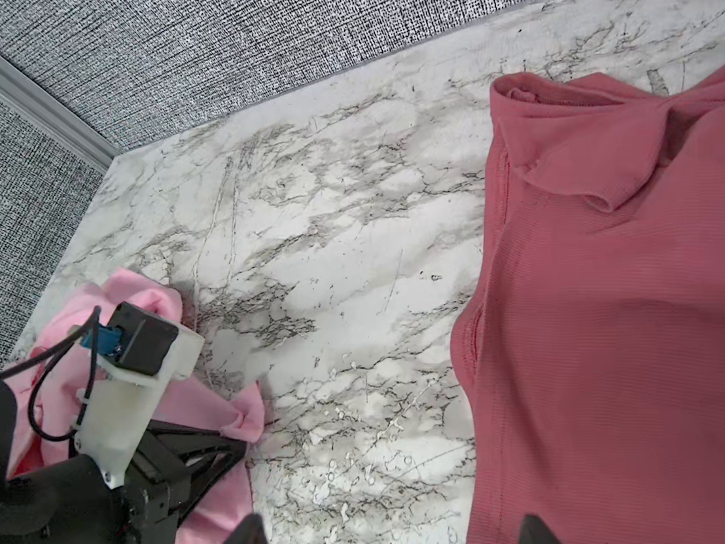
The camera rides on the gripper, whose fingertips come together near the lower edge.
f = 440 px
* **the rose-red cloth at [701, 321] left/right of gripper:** right
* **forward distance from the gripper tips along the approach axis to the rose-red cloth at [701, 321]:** 9.4 cm
